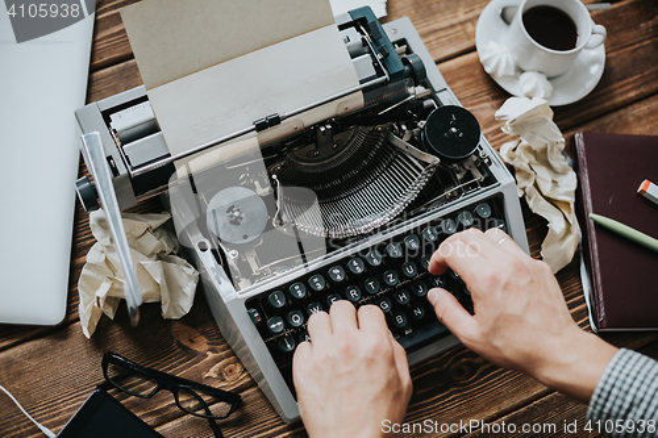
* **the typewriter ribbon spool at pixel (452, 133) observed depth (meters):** 0.69
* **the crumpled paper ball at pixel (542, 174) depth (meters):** 0.78
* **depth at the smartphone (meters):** 0.69
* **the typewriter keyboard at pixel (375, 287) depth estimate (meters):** 0.69
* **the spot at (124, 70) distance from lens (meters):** 0.81
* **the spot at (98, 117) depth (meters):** 0.66
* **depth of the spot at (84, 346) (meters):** 0.75
